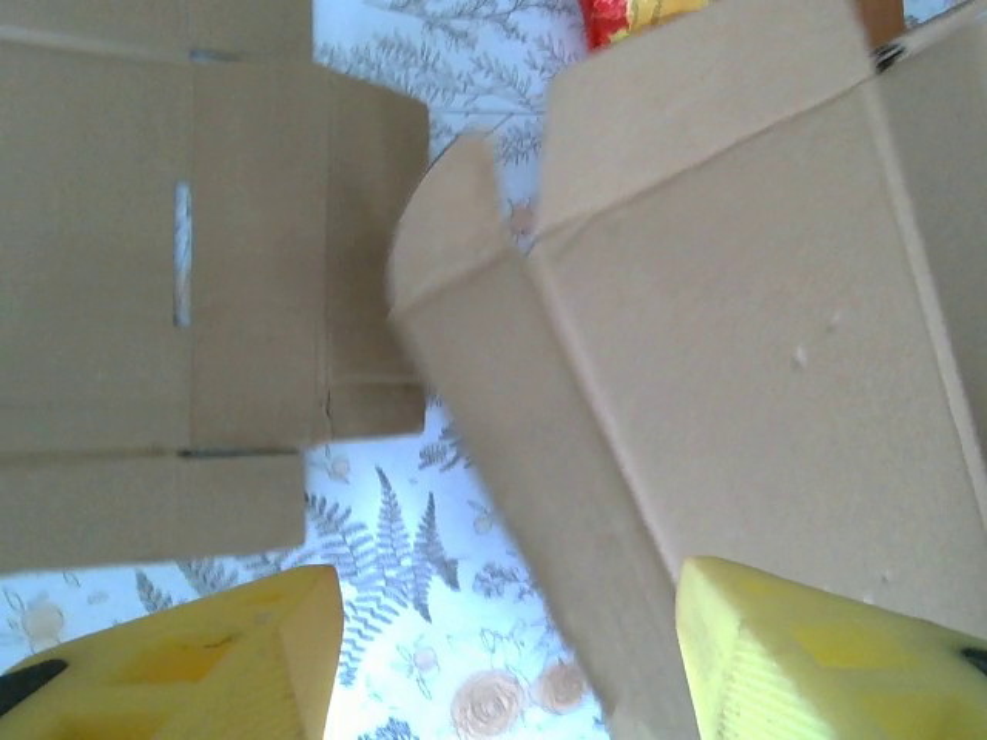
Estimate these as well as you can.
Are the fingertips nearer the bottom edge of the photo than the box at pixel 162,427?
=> Yes.
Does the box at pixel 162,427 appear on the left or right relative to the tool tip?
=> Left.
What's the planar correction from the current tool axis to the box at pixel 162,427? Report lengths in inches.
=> Left 5.5 inches and down 2.2 inches.
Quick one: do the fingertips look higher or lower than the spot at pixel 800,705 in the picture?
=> Higher.
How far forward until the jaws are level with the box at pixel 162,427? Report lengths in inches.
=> 5.5 inches.
